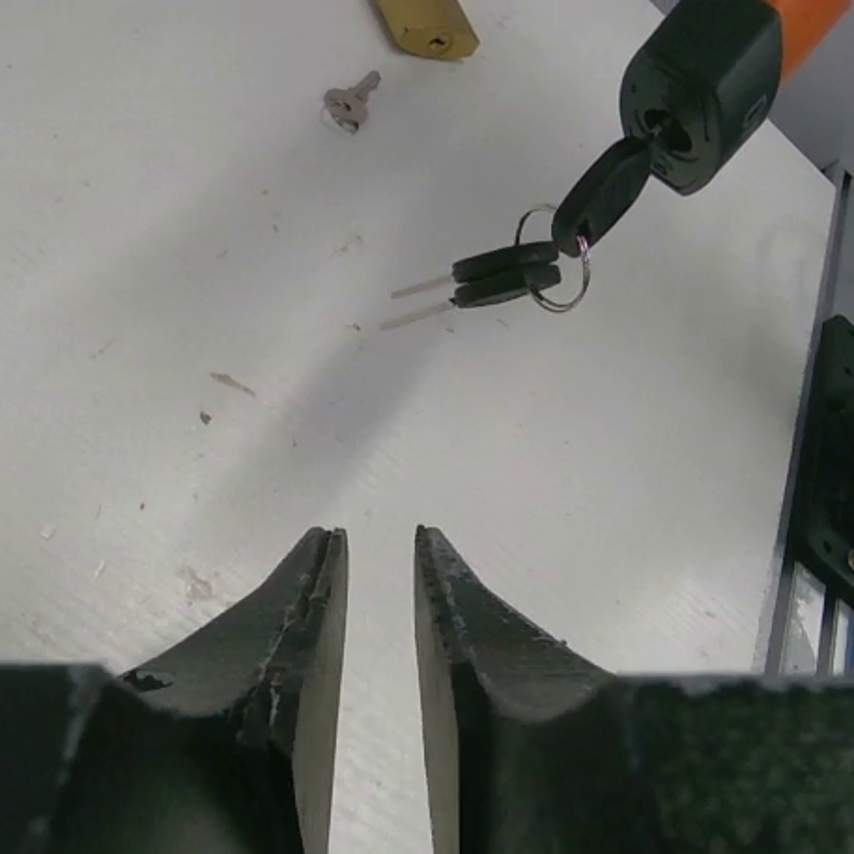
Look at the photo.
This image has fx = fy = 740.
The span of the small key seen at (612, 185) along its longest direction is 2.7 centimetres.
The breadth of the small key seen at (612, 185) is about 1.1 centimetres.
